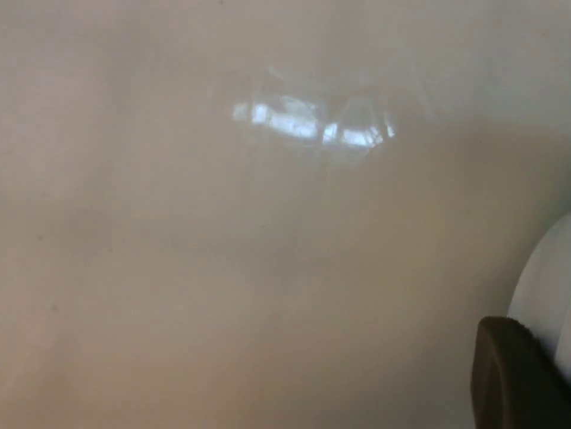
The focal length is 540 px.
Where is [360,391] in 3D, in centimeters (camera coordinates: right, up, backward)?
(2.0, -4.7, -14.3)

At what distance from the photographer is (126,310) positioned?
123 millimetres

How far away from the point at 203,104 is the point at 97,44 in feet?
0.08

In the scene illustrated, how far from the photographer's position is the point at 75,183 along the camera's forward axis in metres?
0.12

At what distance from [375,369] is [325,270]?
0.103 feet

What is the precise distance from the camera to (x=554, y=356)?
0.10 meters

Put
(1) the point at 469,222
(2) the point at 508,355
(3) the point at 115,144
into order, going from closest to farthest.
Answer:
1. (2) the point at 508,355
2. (3) the point at 115,144
3. (1) the point at 469,222

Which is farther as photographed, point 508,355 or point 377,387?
point 377,387

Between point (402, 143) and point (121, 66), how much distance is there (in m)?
0.07

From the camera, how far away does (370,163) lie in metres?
0.14

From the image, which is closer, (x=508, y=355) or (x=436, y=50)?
(x=508, y=355)

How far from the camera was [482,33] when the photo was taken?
5.81 inches

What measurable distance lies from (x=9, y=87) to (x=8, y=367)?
0.06 m

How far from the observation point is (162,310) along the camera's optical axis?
0.412 feet

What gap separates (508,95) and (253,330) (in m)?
0.10

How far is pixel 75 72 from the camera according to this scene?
0.12 m

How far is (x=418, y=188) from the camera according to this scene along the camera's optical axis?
144 mm

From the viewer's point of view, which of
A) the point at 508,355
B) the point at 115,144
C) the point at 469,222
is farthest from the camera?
the point at 469,222

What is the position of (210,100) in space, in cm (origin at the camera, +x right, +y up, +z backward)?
(-1.7, 2.6, -12.6)

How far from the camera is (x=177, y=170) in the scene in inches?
4.92

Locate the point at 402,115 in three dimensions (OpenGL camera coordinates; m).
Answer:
(0.031, 0.026, -0.141)

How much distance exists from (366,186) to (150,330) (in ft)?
0.21
